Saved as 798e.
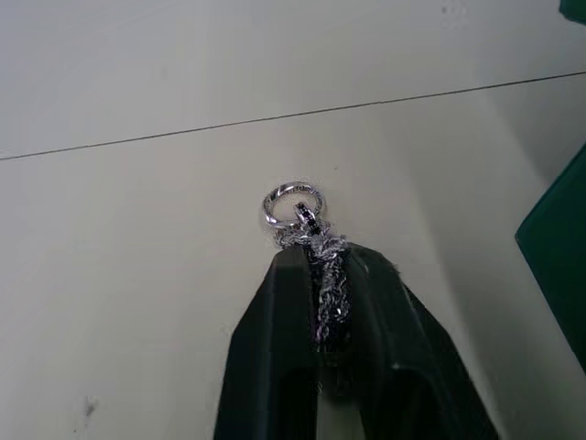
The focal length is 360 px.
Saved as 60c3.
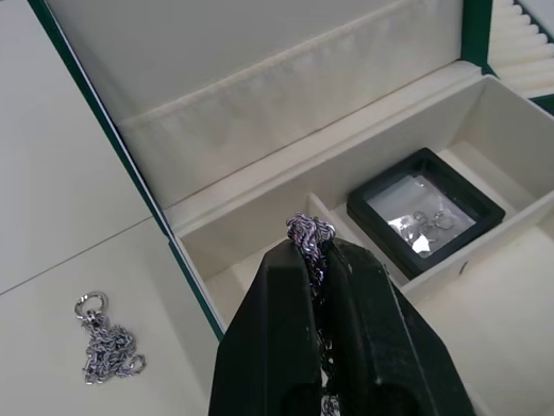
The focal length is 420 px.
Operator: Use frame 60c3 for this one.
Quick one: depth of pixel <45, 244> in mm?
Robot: 305
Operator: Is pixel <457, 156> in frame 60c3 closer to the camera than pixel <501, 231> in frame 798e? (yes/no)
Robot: No
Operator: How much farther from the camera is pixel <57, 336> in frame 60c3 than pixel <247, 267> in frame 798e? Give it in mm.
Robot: 159
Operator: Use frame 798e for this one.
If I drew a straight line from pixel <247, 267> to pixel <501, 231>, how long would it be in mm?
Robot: 75
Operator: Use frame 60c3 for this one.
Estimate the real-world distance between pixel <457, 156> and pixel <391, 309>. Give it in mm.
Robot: 266
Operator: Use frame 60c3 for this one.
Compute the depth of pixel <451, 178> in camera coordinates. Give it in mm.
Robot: 273
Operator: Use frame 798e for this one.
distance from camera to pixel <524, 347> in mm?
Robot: 86
